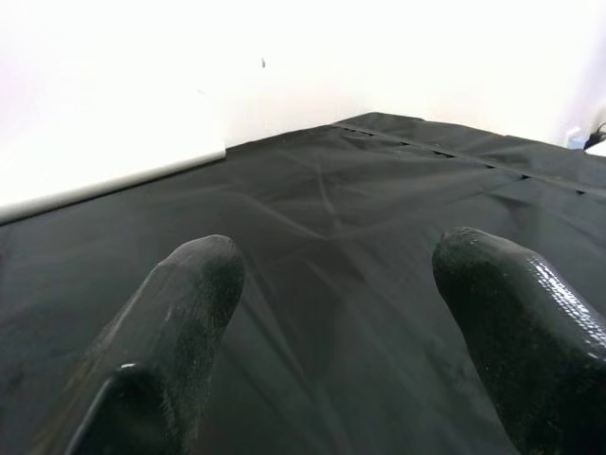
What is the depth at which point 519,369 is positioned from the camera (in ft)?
0.219

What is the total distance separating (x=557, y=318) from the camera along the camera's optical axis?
0.061 metres

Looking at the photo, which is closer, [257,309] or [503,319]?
[503,319]

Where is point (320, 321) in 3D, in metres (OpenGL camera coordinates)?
(0.008, -0.056, -0.219)

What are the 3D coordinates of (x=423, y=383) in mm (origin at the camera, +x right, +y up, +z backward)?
(54, -74, -177)

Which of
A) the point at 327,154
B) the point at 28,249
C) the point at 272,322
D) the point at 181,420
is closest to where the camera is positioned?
the point at 181,420

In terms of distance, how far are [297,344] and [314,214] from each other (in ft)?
0.517

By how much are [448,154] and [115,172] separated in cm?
39.2

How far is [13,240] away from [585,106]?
1.175 metres

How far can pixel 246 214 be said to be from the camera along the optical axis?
35.4cm

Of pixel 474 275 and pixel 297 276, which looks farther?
pixel 297 276

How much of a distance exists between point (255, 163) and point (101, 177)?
174mm

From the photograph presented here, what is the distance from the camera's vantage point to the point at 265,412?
0.557ft

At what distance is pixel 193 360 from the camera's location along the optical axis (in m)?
0.067

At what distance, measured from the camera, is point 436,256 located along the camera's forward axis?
0.099 meters

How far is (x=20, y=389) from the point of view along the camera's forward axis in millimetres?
193

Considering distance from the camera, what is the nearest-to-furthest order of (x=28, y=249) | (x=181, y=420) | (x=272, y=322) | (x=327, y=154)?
1. (x=181, y=420)
2. (x=272, y=322)
3. (x=28, y=249)
4. (x=327, y=154)

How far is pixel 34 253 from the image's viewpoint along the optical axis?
0.322 m

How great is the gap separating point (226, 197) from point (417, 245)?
200 millimetres

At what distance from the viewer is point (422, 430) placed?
157mm

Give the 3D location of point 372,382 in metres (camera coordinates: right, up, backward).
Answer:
(0.031, -0.075, -0.180)

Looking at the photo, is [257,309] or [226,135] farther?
[226,135]

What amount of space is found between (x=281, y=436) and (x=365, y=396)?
41 millimetres
